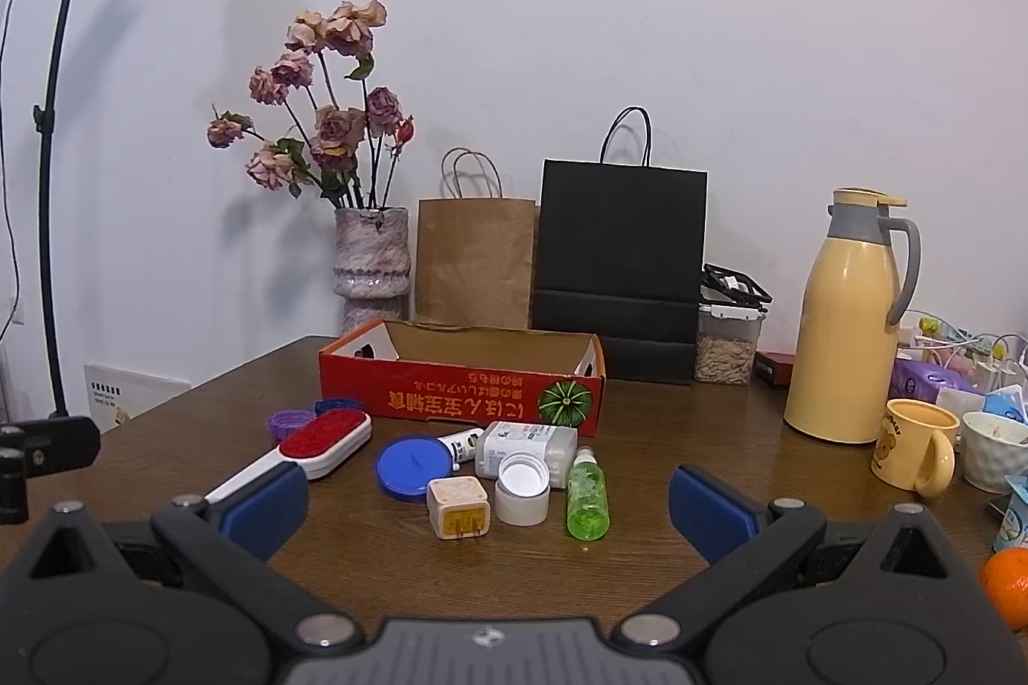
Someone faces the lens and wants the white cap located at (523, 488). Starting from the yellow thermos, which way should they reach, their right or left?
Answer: Right
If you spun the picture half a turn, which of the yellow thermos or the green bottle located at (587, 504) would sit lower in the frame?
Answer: The yellow thermos
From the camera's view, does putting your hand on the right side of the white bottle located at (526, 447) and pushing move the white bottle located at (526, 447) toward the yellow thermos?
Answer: No
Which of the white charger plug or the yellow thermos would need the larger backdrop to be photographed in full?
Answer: The yellow thermos
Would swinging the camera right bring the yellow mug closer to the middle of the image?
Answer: Yes
